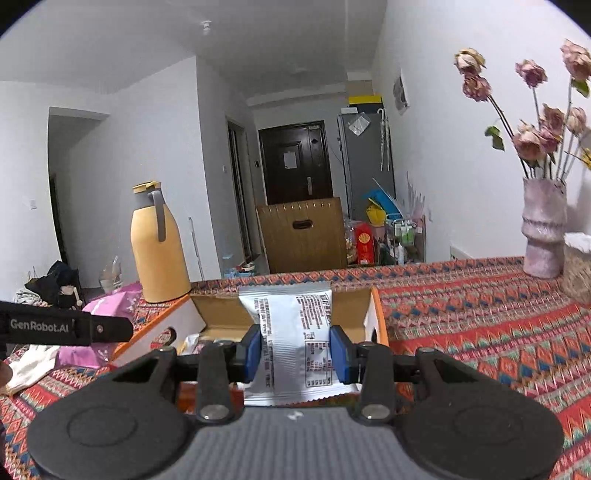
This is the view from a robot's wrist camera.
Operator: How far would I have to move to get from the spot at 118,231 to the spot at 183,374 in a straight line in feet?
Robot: They're about 12.1 ft apart.
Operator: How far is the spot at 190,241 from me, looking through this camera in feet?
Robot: It's about 9.5 ft away.
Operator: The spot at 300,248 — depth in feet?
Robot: Its depth is about 4.1 ft.
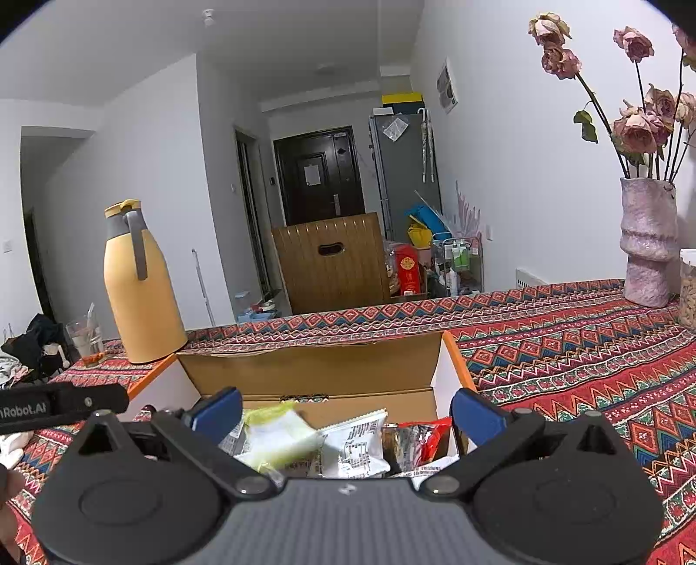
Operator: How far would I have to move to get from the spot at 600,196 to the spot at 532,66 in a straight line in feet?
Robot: They're about 1.8 ft apart.
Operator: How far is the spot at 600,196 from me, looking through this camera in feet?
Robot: It's about 2.2 ft away.
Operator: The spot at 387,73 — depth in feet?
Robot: Its depth is about 9.5 ft.
